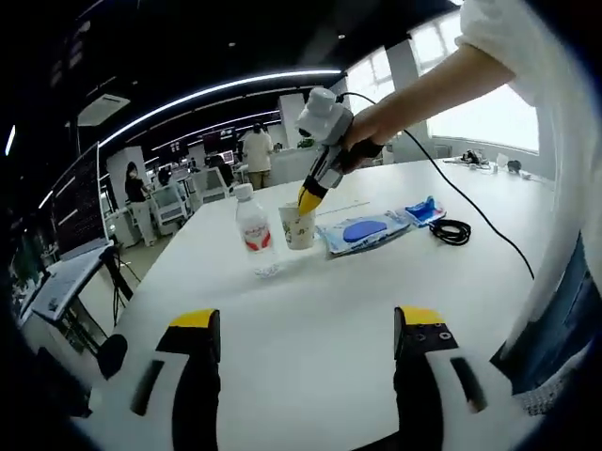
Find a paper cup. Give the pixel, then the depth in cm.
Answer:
(299, 227), 35.1 cm

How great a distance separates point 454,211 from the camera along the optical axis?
472 mm

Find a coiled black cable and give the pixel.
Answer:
(451, 231)

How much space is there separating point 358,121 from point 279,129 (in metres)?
6.051

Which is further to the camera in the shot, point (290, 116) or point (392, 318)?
point (290, 116)

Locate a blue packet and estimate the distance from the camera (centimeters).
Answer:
(372, 228), 44.1 centimeters

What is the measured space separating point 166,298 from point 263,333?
0.859 ft

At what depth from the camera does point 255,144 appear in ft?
8.680

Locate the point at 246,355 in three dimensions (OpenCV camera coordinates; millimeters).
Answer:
(-80, 175, 211)

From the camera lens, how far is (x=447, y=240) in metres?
0.351

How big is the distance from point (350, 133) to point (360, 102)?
4608 millimetres

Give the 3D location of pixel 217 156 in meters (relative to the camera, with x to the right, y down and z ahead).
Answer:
(-1.444, -1.083, 2.841)

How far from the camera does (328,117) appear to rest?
0.254 meters

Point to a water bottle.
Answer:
[252,220]

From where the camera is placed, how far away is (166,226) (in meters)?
2.862

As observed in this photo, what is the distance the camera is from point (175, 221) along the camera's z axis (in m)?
2.466

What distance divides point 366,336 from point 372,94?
4362 millimetres

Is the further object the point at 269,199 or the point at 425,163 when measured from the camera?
the point at 425,163

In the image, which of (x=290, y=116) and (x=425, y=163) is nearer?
(x=425, y=163)

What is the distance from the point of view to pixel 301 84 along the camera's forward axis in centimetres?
463.4

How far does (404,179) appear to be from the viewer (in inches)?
33.65
